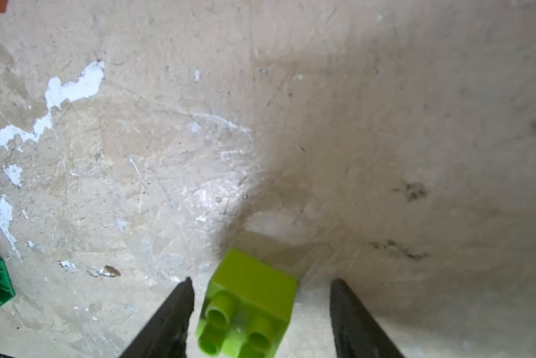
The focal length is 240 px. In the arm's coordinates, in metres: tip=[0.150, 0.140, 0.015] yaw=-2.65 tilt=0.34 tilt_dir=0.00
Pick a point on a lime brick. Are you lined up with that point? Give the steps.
Lime brick: at (247, 312)
Spot straight below the gripper: (260, 295)
Offset right in the image ≈ -0.002 m
Offset up in the image ≈ 0.000 m
Image right, in the arm's axes = (cos(yaw), sin(yaw)) = (cos(-2.65), sin(-2.65)) = (-0.882, -0.472)
Image up, in the arm's axes = (-sin(yaw), cos(yaw)) = (0.472, -0.882)
Move = offset right × image right + offset up × image up = -0.002 × (-0.882, -0.472) + 0.000 × (0.472, -0.882) = (0.002, 0.001) m
Target = tip + move = (0.150, 0.140) + (0.002, 0.001) = (0.152, 0.141) m
Length of the move = √(0.002² + 0.001²) = 0.002 m
Lined up (within 0.02 m)? 0.002 < 0.02, so yes
